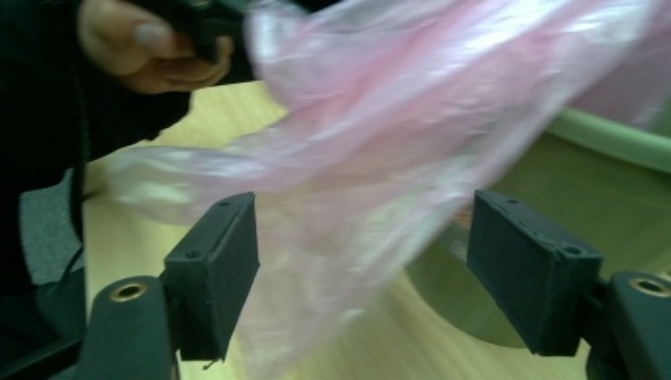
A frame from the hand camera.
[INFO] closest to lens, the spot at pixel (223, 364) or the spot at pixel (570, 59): the spot at pixel (570, 59)
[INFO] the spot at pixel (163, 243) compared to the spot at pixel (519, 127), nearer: the spot at pixel (519, 127)
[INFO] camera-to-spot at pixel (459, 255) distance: 234 mm
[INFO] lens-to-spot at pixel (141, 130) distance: 268 mm
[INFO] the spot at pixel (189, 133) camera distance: 442 mm
